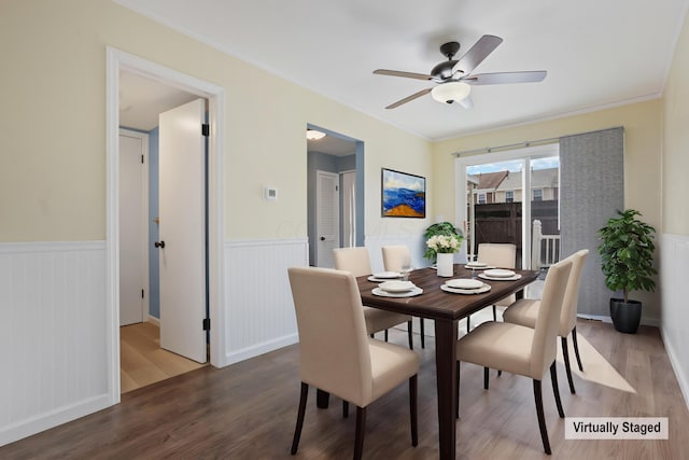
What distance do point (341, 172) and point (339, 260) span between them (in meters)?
3.86

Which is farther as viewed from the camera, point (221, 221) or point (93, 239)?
point (221, 221)

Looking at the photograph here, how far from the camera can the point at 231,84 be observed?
2643mm

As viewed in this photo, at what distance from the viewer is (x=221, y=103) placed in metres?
2.56

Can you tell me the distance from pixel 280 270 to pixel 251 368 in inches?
33.9

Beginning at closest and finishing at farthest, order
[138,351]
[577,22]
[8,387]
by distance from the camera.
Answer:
[8,387] → [577,22] → [138,351]

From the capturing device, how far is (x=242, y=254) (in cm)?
270

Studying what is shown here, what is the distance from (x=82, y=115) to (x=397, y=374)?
225cm

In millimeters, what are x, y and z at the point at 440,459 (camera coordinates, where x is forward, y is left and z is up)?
(1448, -428, -1019)

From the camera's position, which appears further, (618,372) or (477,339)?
(618,372)

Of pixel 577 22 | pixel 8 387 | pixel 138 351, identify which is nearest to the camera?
pixel 8 387

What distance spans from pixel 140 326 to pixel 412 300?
3363 mm

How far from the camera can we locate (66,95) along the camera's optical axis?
1833mm

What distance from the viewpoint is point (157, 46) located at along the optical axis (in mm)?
2211

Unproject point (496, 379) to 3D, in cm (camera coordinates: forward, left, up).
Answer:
(231, -108, -106)

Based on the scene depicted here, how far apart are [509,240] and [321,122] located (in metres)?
3.31

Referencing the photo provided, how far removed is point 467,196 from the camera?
5.20 meters

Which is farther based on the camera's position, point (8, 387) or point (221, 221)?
point (221, 221)

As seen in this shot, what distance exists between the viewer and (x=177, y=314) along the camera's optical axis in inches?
112

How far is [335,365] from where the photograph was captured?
1.43 metres

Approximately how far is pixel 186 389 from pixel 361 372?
1.49 m

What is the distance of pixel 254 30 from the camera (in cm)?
236

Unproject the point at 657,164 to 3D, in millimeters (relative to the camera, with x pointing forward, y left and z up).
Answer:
(3508, -3367, 707)
